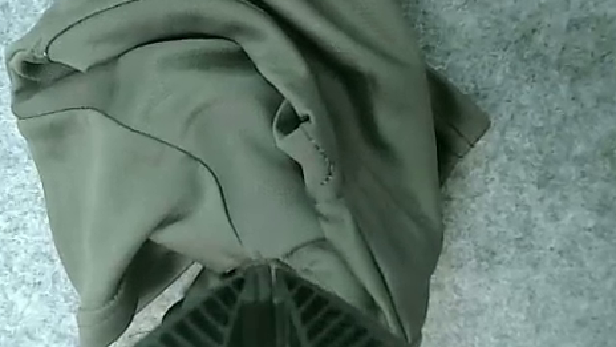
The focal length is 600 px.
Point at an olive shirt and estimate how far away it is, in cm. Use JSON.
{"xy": [227, 100], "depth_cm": 19.9}
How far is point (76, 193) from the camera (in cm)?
23.7
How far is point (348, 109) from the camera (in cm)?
20.6
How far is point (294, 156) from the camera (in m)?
0.181
